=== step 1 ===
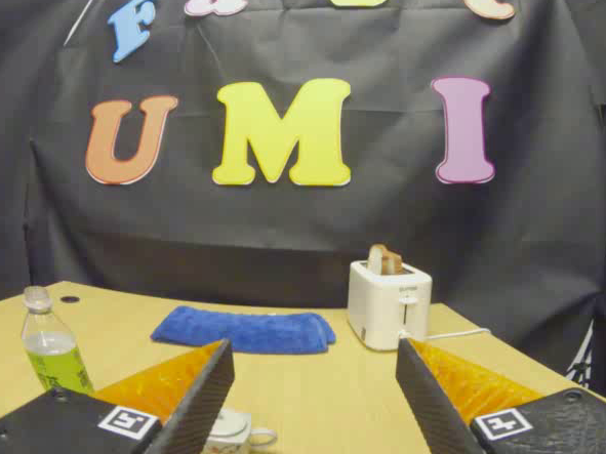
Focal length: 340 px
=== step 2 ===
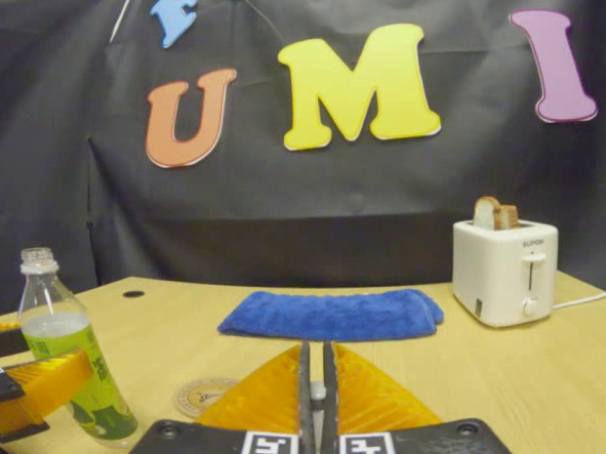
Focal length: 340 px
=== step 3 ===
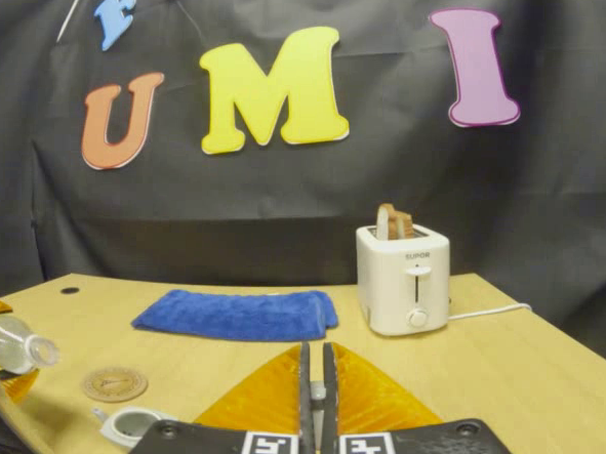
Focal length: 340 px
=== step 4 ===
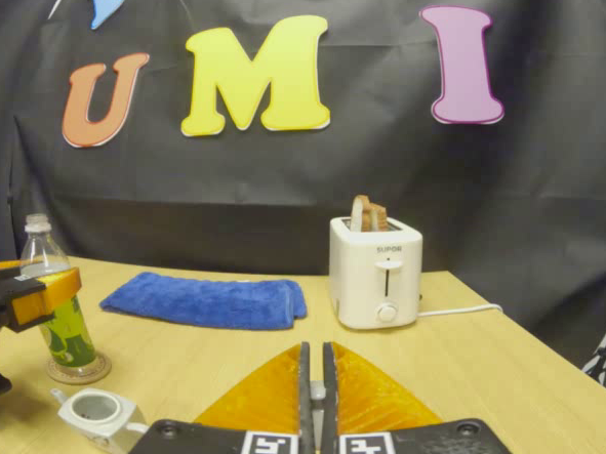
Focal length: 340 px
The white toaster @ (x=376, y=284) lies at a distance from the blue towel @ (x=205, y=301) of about 326 mm.
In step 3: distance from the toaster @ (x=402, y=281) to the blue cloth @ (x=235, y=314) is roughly 330 mm
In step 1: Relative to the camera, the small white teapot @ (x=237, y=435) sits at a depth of 287 mm.
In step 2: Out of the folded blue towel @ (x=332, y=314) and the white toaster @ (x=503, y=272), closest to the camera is the white toaster.
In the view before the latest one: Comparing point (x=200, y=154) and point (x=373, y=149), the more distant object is point (x=200, y=154).
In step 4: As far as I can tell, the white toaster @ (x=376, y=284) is 478 mm from the camera.
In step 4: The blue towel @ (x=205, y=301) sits 608 mm from the camera.
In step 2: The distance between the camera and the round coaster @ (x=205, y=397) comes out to 340 mm.
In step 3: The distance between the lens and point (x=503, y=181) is 619 mm.
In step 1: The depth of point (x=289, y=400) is 453 mm.
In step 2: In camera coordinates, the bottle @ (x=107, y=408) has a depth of 198 mm.
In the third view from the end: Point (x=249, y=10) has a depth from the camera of 798 mm.
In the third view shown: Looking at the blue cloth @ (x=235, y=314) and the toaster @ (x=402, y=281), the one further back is the blue cloth.
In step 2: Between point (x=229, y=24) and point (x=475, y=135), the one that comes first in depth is point (x=475, y=135).
